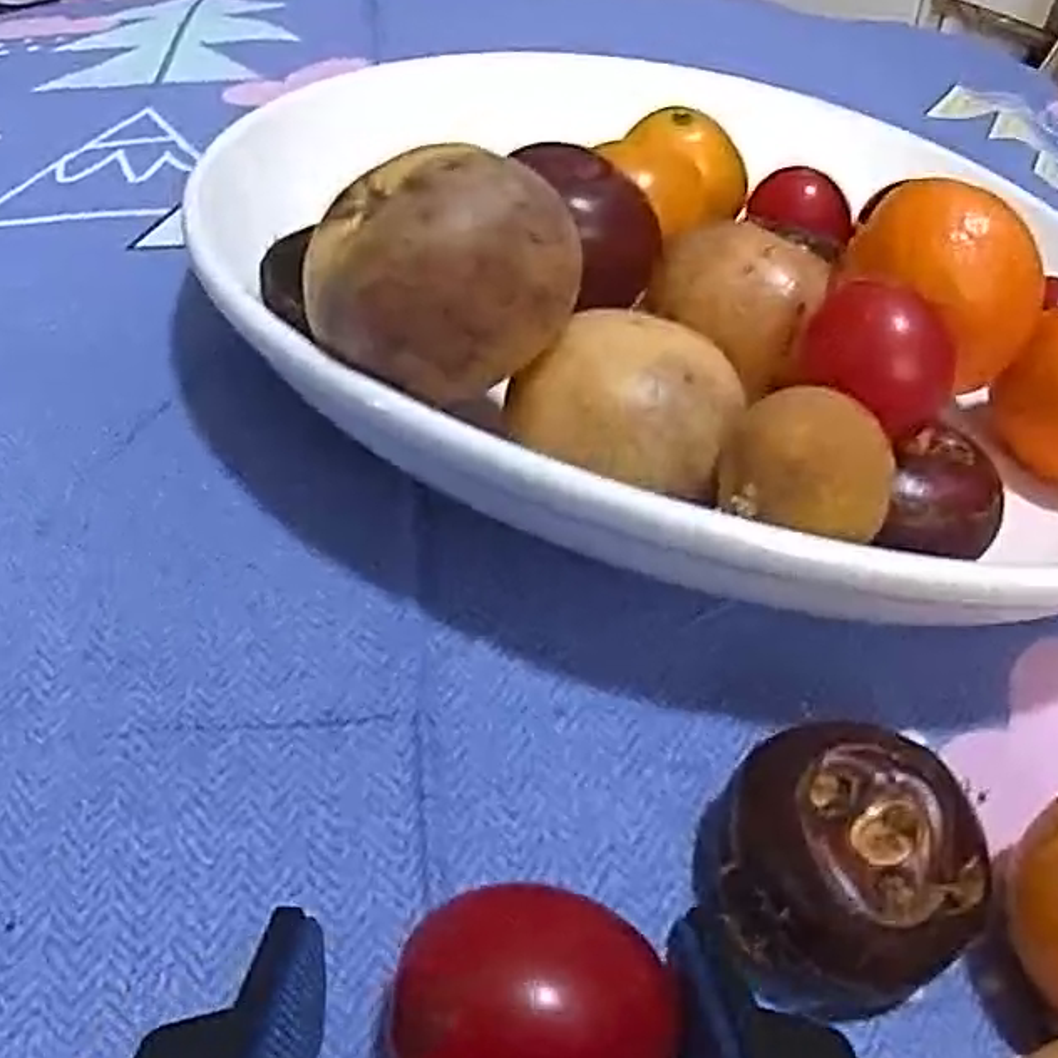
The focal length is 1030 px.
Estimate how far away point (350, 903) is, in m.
0.136
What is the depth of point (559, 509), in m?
0.142
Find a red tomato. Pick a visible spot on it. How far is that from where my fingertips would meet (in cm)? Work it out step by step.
Where the fingertips would meet: pixel (489, 953), depth ≈ 13.1 cm
Red tomato: pixel (529, 1020), depth ≈ 10.0 cm
Ahead = object depth − fingertip depth = 10.0 − 13.1 = -3.1 cm
Right of the fingertips ≈ 0.4 cm
Down from the fingertips ≈ -0.1 cm
Total distance = √(ahead² + right² + down²) = √((-3.1)² + 0.4² + (-0.1)²) = 3.1 cm
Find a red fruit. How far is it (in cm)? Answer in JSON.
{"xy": [801, 205], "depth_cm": 23.7}
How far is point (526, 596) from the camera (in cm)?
17.6
